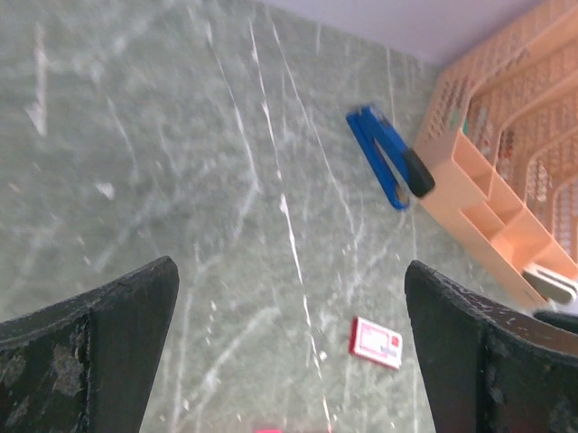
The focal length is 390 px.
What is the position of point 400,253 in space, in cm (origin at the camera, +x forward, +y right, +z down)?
(51.2, 14.9, 5.0)

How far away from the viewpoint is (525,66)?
0.65 meters

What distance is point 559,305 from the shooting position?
0.71m

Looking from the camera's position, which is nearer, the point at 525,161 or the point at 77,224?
the point at 77,224

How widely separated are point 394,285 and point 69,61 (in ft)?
1.38

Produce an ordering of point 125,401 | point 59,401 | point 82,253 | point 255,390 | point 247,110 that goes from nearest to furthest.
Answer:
point 59,401
point 125,401
point 82,253
point 255,390
point 247,110

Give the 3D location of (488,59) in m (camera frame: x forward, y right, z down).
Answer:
(0.618, 0.325, -0.255)

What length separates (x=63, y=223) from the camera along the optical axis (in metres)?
0.31

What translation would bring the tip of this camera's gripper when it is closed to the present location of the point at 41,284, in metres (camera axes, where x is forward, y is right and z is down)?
(0.140, -0.180, 0.031)

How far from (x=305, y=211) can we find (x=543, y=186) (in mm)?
497

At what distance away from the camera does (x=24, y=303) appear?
280mm

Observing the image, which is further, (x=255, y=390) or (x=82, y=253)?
(x=255, y=390)

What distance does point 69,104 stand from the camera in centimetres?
33.9

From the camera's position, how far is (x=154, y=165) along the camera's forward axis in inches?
14.37

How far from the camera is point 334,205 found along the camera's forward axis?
474mm

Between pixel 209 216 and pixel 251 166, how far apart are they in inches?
3.12

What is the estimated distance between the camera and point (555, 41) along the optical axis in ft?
1.99

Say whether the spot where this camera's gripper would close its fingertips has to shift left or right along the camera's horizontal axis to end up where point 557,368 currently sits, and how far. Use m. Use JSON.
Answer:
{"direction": "right", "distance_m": 0.040}

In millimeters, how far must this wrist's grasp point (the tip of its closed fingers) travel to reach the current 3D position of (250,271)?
240

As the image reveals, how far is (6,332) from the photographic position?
3.16 inches

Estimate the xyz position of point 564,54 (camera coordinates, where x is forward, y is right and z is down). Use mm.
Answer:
(603, 443, -261)

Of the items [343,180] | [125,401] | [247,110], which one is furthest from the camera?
[343,180]

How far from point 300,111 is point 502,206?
13.38 inches

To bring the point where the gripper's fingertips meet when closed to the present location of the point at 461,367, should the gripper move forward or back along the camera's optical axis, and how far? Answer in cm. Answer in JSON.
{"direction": "back", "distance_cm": 5.7}

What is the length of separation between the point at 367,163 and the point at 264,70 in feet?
0.59

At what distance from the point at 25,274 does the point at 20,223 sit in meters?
0.04

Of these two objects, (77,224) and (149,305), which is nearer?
(149,305)
